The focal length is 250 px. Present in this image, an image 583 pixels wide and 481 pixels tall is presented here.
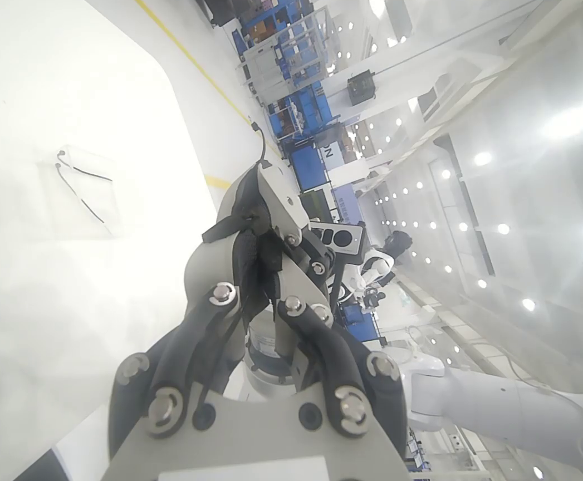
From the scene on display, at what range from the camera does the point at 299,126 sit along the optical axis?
6.49 m

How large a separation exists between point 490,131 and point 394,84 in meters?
3.40

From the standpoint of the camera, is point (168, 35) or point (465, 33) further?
point (465, 33)

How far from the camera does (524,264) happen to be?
784.7cm

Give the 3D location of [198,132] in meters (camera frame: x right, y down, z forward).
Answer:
(-0.879, -1.006, 2.211)

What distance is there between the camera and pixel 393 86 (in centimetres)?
640.4

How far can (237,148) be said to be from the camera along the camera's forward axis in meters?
3.13

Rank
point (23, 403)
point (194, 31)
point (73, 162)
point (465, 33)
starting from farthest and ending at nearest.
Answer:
1. point (465, 33)
2. point (194, 31)
3. point (73, 162)
4. point (23, 403)

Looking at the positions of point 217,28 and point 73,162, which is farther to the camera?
point 217,28

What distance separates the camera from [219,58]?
346.3cm

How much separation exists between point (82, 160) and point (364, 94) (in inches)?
283.23

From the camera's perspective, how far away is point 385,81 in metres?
6.31

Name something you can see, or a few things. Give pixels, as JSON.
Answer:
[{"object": "clear bag", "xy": [83, 192]}]

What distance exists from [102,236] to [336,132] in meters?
7.38

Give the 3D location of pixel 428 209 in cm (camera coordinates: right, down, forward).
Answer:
(499.8, -115.5, 995.2)

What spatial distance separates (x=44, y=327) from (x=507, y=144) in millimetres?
9646

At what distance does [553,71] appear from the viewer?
5.98 metres

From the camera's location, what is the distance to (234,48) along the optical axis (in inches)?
181.77
